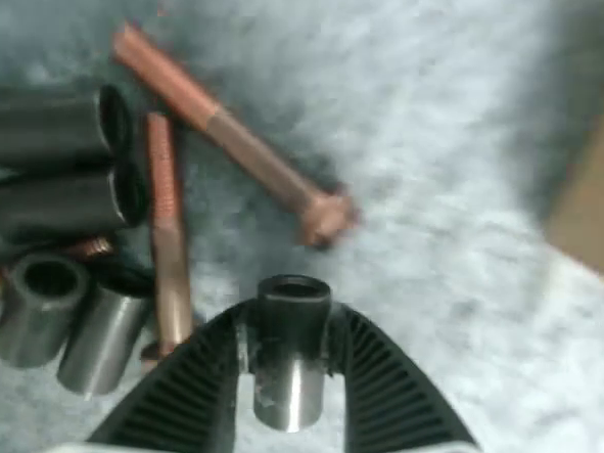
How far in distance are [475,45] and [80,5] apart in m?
0.098

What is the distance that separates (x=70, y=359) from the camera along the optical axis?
0.127 m

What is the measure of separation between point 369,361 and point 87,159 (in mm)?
83

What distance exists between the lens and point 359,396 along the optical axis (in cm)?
9.4

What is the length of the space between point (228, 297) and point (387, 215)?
0.171ft

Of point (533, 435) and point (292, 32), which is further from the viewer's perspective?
point (533, 435)

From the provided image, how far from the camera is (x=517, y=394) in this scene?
13.8 cm

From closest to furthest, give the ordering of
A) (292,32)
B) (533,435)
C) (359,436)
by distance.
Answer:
(359,436)
(292,32)
(533,435)

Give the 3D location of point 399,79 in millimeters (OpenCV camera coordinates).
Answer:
(25, -38, 117)

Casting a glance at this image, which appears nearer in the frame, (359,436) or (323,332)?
(359,436)

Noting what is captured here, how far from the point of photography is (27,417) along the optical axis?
0.150 metres

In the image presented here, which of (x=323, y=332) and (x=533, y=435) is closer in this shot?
(x=323, y=332)

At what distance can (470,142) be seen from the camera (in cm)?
12.1

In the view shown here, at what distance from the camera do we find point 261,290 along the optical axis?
113 millimetres

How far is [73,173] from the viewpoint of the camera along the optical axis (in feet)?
0.386

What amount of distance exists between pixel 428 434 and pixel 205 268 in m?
0.077

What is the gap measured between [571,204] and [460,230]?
28mm

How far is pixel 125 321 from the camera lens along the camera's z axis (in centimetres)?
12.4

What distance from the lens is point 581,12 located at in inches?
4.38

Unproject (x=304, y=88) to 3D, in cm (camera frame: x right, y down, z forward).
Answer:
(0.1, -3.6, 11.9)

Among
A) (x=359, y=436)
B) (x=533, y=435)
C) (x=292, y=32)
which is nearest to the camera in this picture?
(x=359, y=436)

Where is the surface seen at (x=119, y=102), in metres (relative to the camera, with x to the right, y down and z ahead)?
(-0.046, -0.031, 0.118)

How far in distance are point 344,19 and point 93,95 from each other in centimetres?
6.3
